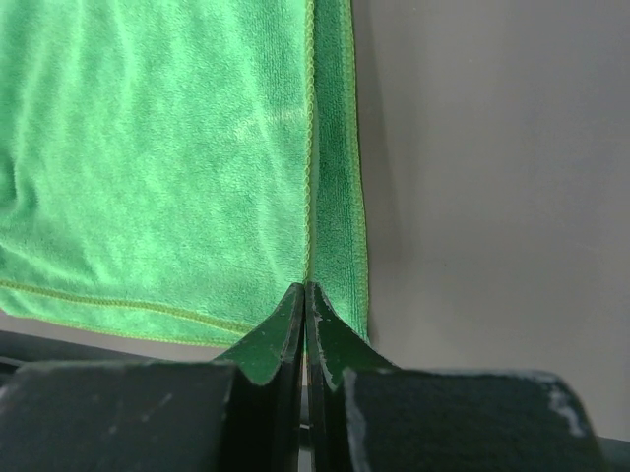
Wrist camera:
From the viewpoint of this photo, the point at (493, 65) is 15.4 cm away.
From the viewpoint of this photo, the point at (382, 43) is 16.8 cm away.
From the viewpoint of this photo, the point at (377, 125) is 17.5 cm away.
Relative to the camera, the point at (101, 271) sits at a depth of 25.3 cm.
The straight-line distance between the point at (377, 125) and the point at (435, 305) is 8.8 cm.
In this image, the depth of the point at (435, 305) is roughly 18.2 cm.
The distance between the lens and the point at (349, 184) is 18.3 cm.
